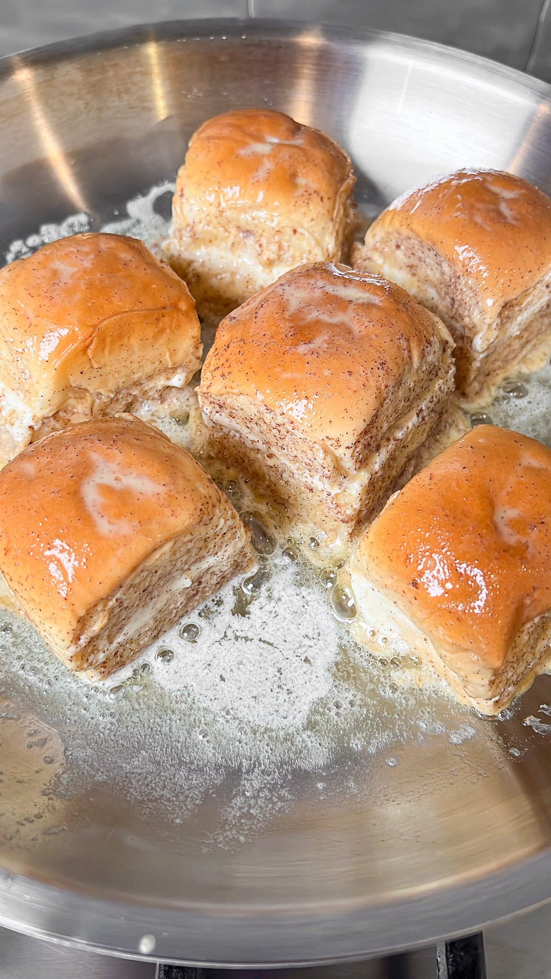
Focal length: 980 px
would the bread roll near (326, 392) be more than 80 mm across
True or false? -> false
How far away does the bread roll near (326, 392) sit from the point where this was shot, in mm? Roughly is fine. -> The camera is 224 mm from the bread roll near (326, 392).
